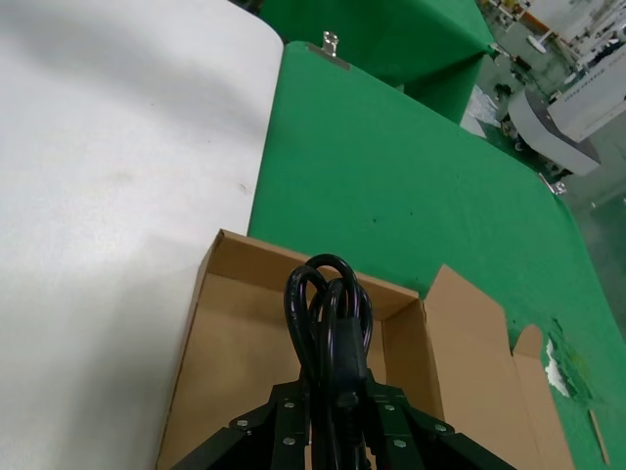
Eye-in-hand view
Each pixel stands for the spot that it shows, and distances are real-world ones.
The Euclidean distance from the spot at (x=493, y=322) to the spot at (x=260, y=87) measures 0.376 m.
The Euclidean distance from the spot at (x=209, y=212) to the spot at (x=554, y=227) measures 0.607 m.
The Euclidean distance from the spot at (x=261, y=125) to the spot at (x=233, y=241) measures 0.204 m.
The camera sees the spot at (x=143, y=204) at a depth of 0.302 m.
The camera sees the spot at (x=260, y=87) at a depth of 0.463 m.
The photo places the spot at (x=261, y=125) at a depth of 0.425 m.
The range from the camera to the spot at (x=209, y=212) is 0.329 m.
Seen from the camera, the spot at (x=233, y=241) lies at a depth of 0.265 m.
